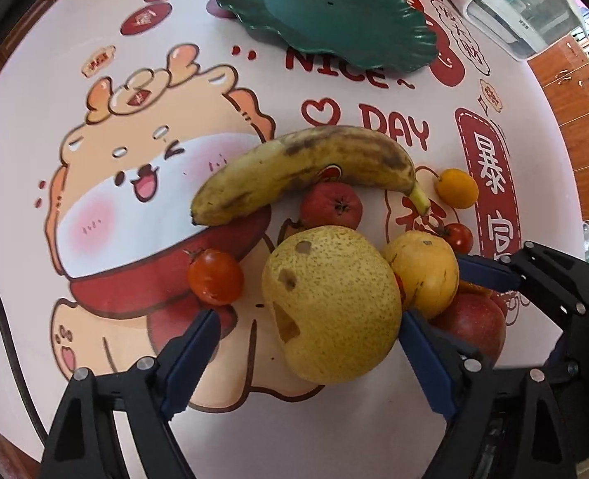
The point at (156, 132) is at a depth of 141 millimeters.
The camera's distance to the point at (265, 324) is greater than its distance to the point at (416, 281) by 26 millimeters.
Behind the point at (394, 306), at a greater camera distance, sits the point at (438, 312), by 24 millimeters.
